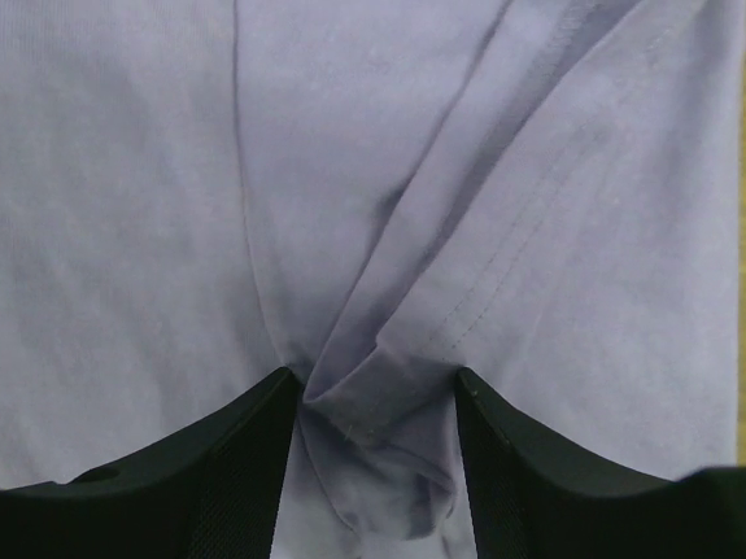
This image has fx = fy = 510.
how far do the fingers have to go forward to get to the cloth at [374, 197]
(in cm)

3.2 centimeters

